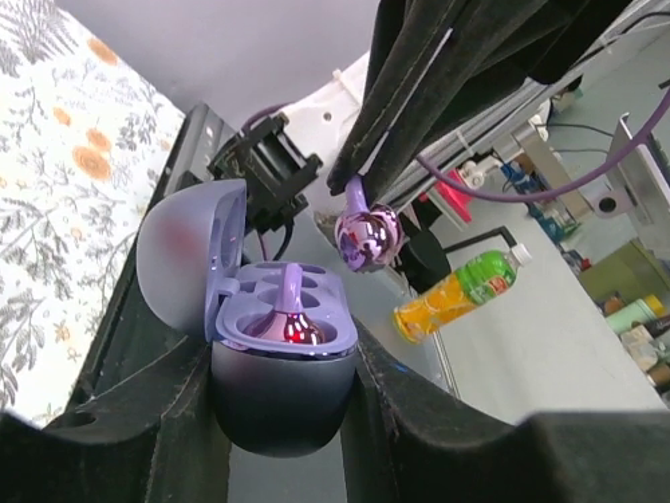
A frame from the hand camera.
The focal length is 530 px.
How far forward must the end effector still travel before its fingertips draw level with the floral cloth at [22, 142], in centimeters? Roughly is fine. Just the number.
26
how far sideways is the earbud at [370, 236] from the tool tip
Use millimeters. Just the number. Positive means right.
19
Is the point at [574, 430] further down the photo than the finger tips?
yes
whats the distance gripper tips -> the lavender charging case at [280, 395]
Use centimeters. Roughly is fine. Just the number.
6
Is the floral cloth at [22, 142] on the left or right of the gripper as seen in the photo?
left
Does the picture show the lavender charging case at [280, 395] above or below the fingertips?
below
